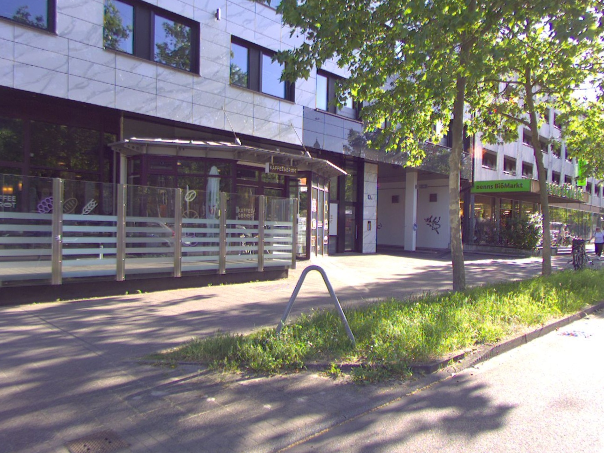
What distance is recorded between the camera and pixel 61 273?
26.8ft

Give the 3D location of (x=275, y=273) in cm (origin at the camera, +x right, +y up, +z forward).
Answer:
(-68, -118, 1203)

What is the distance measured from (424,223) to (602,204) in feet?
106

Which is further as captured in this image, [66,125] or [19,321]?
[66,125]

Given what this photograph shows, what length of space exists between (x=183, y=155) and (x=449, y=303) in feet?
30.0

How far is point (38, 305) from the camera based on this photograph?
299 inches

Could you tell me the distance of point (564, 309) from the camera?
8371 millimetres

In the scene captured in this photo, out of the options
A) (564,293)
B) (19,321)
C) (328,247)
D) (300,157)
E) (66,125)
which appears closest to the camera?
(19,321)

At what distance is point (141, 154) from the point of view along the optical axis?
1330cm

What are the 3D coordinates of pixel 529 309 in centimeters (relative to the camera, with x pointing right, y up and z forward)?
(368, -129, 763)

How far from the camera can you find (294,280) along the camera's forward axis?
11.5m

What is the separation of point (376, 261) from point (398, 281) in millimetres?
5207

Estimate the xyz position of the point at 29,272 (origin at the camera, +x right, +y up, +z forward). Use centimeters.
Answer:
(-468, -77, 786)

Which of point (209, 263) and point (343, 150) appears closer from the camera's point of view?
point (209, 263)

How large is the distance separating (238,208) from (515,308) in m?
9.49

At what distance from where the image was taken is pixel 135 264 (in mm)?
9777

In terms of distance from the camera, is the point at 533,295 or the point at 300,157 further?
the point at 300,157

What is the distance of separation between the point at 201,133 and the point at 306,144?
4.05 metres

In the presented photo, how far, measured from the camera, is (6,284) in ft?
25.0

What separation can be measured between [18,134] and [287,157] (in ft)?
25.6

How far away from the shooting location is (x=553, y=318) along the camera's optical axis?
296 inches

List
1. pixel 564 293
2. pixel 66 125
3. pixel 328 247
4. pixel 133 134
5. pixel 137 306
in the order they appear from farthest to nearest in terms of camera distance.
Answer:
pixel 328 247, pixel 133 134, pixel 66 125, pixel 564 293, pixel 137 306

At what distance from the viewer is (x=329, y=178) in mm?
21769
